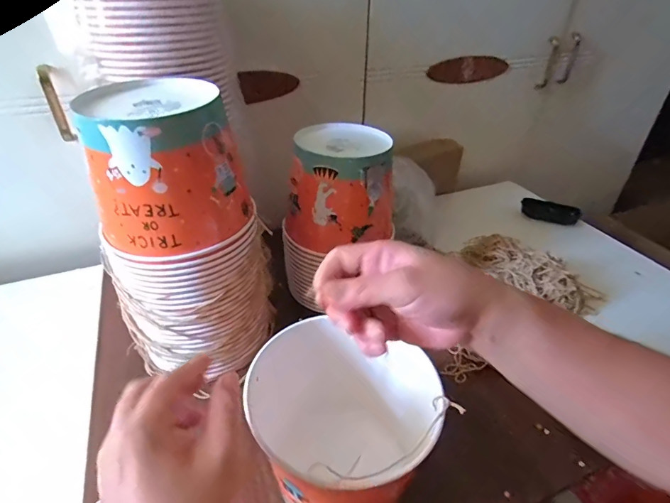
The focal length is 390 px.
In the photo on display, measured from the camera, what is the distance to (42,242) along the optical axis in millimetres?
727

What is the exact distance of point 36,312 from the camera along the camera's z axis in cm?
56.9

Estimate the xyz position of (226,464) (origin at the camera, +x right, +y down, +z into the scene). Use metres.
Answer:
(-0.062, 0.122, 0.226)

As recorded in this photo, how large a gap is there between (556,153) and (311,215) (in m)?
0.864

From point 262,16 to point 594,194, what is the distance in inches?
38.72

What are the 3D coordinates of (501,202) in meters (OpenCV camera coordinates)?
(0.378, -0.110, 0.896)

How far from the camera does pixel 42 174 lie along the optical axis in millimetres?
664

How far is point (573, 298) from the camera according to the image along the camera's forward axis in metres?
0.582

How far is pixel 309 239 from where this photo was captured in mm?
540

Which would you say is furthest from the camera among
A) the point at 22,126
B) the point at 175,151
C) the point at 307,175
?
the point at 22,126

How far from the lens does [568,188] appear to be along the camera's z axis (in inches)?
43.97

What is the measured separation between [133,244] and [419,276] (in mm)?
291

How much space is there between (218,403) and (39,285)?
0.531 meters

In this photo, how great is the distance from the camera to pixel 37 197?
26.91 inches

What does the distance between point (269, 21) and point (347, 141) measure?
1.204ft

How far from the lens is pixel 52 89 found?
0.547 m

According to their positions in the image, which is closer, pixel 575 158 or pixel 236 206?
pixel 236 206

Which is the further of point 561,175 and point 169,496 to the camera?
point 561,175

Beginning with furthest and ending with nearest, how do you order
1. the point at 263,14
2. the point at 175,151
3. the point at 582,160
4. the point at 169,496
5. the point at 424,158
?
the point at 582,160, the point at 424,158, the point at 263,14, the point at 175,151, the point at 169,496

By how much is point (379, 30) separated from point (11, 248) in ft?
2.861

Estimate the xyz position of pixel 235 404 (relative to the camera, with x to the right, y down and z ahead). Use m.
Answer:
(-0.063, 0.097, 0.250)

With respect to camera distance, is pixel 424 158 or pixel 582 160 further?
pixel 582 160

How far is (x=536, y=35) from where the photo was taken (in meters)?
0.890
